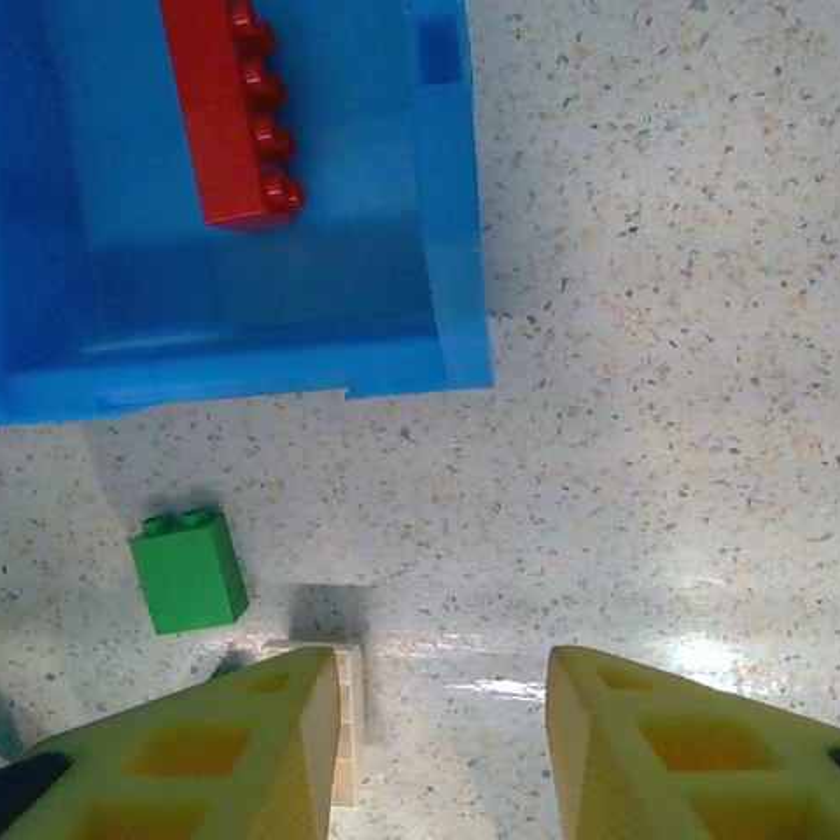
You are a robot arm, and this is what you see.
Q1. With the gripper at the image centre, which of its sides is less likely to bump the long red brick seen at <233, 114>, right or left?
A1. Right

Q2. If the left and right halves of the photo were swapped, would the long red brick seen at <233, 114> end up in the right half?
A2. Yes

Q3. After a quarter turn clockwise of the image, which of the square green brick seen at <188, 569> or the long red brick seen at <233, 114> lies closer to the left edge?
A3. The square green brick

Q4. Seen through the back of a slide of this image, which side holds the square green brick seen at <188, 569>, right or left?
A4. Right

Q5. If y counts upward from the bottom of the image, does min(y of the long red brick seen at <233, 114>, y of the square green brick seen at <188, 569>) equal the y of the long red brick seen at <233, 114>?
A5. No

